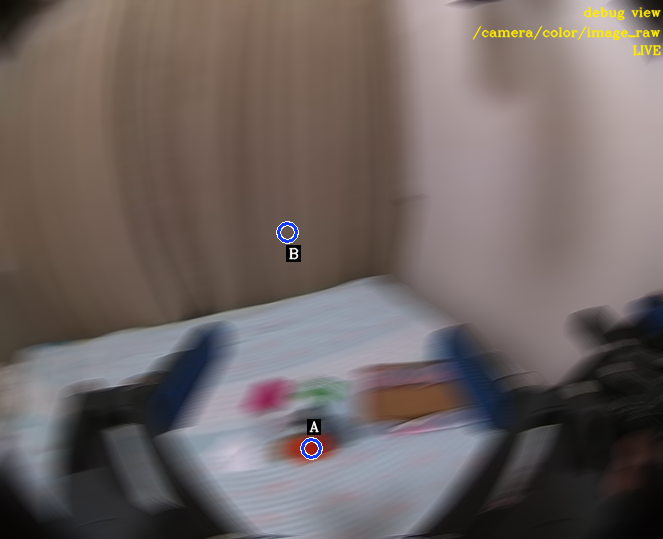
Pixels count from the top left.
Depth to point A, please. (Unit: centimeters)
Around 46.6 cm.
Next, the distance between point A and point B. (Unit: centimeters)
Around 82.4 cm.
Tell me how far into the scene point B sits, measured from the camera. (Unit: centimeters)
Around 106.8 cm.
